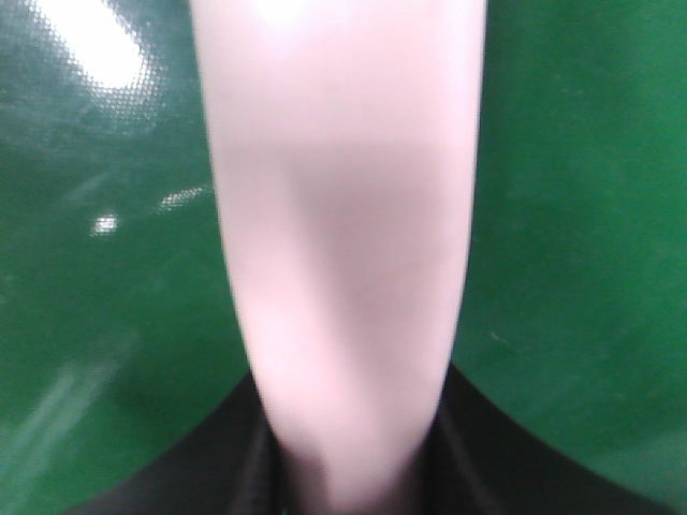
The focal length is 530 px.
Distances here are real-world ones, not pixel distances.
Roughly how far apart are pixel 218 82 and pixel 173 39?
59 millimetres

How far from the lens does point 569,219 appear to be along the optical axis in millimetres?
157

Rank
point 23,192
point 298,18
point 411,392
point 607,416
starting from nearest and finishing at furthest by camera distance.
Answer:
point 298,18, point 411,392, point 23,192, point 607,416

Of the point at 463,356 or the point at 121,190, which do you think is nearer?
the point at 121,190

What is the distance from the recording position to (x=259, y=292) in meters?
0.087

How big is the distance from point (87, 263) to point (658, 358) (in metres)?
0.179

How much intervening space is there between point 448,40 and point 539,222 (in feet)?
0.315

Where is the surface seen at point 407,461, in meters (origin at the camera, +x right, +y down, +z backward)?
(0.011, 0.040, -0.097)

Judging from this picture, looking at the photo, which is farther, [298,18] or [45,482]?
[45,482]

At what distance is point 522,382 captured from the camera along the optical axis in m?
0.174

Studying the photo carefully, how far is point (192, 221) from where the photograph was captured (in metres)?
0.144

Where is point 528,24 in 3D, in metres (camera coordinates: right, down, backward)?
(0.047, -0.056, -0.139)

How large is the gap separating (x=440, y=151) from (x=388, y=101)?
0.039 feet

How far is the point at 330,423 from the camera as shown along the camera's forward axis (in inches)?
3.49

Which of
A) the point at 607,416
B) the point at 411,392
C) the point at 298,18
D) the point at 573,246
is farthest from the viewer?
the point at 607,416

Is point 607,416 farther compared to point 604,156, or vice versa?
point 607,416

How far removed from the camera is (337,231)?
79mm

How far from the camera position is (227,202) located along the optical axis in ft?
0.283

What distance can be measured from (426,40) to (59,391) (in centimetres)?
14.4

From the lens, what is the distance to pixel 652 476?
194mm

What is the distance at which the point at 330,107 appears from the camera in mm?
73

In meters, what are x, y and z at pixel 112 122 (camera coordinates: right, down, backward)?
(-0.058, -0.029, -0.133)

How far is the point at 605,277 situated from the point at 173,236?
5.08 inches
